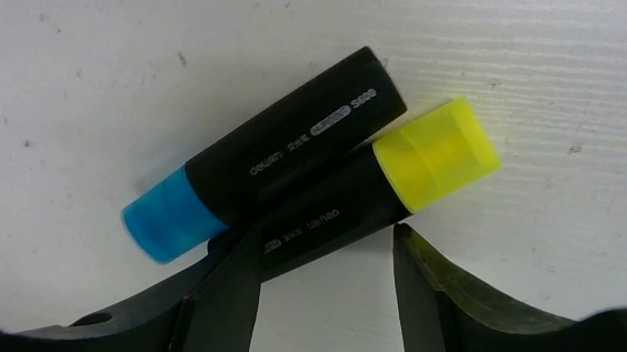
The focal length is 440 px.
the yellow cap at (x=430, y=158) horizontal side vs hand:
right
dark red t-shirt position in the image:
no dark red t-shirt in view
